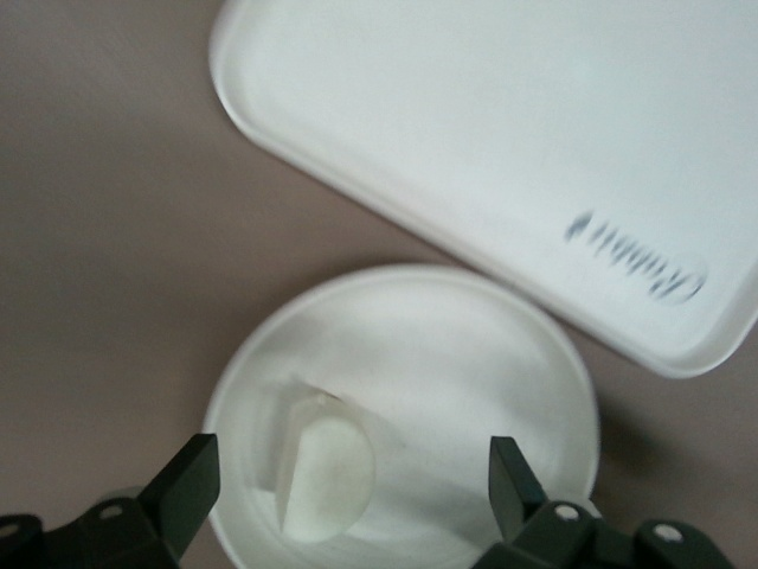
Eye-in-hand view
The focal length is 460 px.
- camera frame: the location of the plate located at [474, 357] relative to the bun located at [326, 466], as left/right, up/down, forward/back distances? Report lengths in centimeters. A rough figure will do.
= 7 right, then 5 up, then 2 forward
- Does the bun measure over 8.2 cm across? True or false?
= False.
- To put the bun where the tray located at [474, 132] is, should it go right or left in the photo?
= right
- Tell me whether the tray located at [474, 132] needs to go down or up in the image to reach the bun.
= down
